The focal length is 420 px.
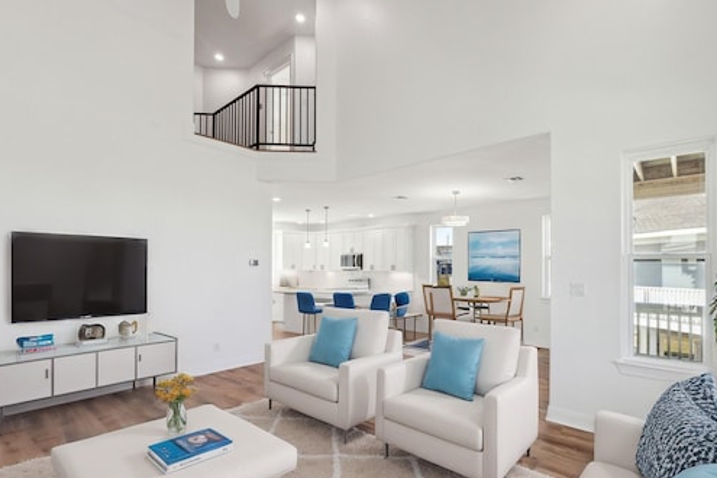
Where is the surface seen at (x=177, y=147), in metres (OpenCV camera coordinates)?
(-2.10, -1.06, 5.09)

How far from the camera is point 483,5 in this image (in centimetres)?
425

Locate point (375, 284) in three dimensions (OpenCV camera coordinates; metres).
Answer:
(0.43, 1.10, 10.04)

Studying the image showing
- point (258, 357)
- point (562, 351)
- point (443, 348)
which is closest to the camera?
point (443, 348)

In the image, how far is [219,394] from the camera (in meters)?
4.37

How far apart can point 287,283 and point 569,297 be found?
8559 mm

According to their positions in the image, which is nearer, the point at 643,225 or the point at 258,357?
the point at 643,225

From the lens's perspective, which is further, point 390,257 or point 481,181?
point 390,257

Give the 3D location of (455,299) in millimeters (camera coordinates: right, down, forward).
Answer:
(1636, 1015, 7024)

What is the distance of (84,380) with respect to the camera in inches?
153

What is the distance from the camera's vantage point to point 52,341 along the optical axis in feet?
13.0

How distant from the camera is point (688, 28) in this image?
300cm

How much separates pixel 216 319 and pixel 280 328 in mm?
3998

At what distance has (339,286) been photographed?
34.8ft

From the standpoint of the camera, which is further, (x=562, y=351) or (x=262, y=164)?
(x=262, y=164)

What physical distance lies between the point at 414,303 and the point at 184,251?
5.36 meters

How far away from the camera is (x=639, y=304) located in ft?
10.7

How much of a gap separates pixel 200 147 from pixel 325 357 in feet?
10.2

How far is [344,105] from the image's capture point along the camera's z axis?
5.72 meters

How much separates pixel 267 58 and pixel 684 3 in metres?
6.65

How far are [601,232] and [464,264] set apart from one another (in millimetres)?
5206

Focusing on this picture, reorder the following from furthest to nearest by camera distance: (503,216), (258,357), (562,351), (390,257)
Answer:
(390,257) > (503,216) > (258,357) > (562,351)

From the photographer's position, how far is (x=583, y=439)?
3.17m
